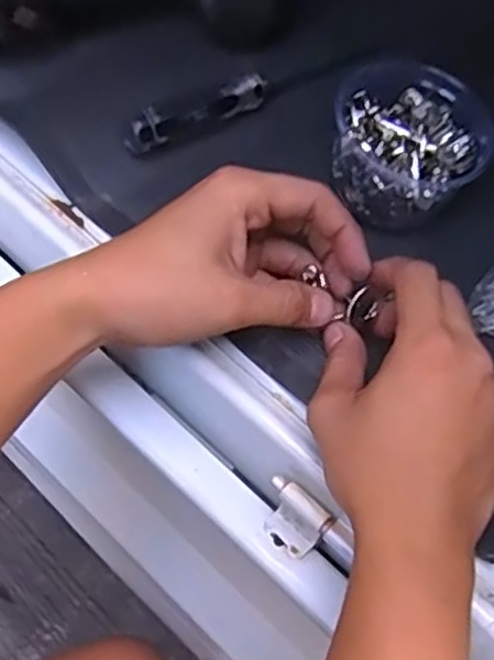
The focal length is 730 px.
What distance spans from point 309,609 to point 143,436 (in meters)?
0.136

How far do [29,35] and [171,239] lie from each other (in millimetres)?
248

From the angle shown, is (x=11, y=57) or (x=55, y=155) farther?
(x=11, y=57)

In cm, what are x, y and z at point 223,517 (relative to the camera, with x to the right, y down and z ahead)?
(-1.3, 10.3, 39.2)

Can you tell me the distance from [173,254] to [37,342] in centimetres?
7.8

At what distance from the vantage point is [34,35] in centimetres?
53.0

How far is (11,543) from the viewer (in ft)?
3.609

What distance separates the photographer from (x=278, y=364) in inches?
15.87

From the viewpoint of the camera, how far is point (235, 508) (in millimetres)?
396

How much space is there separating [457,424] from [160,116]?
0.275 meters

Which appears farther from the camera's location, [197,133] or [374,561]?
[197,133]

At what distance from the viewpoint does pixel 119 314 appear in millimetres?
364

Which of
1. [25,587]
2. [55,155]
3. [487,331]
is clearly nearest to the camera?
[487,331]

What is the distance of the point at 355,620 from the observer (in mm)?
283

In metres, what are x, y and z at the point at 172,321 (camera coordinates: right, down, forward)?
(-0.037, -0.003, 0.365)

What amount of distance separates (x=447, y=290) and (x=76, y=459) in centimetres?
37.4

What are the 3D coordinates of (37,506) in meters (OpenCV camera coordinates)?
(-0.332, 0.280, 1.139)

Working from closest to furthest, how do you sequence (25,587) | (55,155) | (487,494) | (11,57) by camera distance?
1. (487,494)
2. (55,155)
3. (11,57)
4. (25,587)

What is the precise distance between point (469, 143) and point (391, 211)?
58mm

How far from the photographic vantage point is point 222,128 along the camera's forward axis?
20.22 inches

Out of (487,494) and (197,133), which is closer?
(487,494)

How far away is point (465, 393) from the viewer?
1.039 feet

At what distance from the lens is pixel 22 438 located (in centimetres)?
61.7
